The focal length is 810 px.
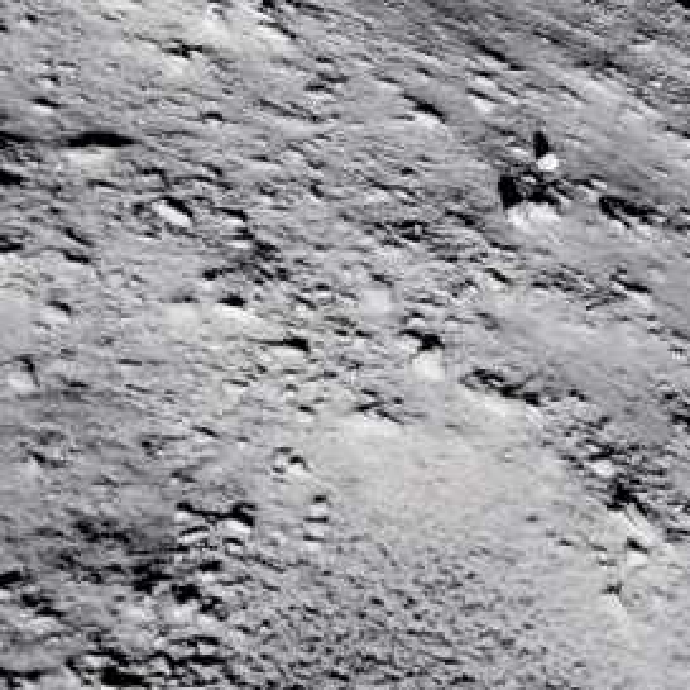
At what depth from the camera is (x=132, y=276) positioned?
1268 mm

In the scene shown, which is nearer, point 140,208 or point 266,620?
point 266,620

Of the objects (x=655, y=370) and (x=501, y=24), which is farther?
(x=501, y=24)

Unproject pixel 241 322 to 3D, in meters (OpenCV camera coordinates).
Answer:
(-0.14, -0.03, 1.26)

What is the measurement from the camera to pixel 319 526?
3.40 feet

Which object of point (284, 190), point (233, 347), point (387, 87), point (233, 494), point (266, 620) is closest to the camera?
point (266, 620)

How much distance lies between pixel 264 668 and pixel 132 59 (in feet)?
4.08

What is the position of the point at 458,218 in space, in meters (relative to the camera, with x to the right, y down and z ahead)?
(0.23, -0.25, 1.59)

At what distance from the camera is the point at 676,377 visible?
1421mm

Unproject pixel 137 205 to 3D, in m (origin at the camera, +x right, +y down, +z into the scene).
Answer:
(-0.32, -0.22, 1.38)

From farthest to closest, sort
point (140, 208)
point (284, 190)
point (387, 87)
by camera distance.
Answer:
point (387, 87) > point (284, 190) > point (140, 208)

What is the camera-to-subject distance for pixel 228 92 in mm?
1700

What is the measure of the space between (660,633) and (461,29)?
70.5 inches

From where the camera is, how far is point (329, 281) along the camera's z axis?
1.37 meters

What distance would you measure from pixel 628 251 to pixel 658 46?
1.52 metres

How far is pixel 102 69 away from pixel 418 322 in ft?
2.59

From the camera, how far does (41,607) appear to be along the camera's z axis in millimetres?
899

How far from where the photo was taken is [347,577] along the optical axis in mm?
994

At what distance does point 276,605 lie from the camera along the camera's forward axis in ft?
3.12

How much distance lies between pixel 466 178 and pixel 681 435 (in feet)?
2.35

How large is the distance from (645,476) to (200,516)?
0.69 meters

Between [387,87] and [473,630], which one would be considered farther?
[387,87]

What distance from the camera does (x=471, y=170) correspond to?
173 centimetres
